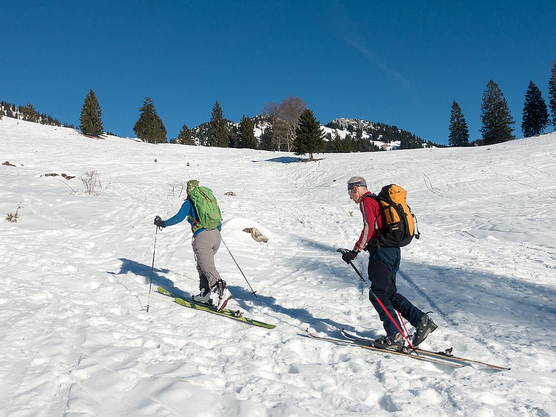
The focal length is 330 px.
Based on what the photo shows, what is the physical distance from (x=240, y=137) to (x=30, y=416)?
243ft

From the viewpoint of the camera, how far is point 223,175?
93.4ft

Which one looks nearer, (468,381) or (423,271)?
(468,381)

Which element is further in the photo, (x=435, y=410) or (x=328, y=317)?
(x=328, y=317)

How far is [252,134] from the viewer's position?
71918 millimetres

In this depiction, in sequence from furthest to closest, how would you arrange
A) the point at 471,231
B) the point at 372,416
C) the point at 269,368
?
the point at 471,231 > the point at 269,368 > the point at 372,416

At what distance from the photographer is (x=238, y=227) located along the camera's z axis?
11.1 m

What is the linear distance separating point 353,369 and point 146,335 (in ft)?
9.29

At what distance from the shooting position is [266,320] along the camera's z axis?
5.53 m

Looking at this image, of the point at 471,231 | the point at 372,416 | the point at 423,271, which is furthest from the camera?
the point at 471,231

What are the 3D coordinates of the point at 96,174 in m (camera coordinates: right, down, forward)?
(-11.97, -2.27, 22.74)

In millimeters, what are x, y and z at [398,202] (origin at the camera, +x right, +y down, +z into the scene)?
(1533, -79, 4163)

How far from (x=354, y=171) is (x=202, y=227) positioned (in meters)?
23.9

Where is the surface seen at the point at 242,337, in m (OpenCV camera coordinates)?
(-0.49, 1.84, 4.80)

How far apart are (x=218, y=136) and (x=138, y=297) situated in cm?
6973

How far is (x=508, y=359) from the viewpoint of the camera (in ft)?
13.0

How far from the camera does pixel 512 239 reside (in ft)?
32.9

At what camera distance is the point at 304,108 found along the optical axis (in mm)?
54915

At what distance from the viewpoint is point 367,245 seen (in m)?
4.28

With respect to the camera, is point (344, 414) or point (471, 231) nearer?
point (344, 414)

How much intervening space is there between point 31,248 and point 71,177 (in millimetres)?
12242

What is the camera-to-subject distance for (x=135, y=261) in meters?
8.73

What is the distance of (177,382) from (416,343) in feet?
9.52
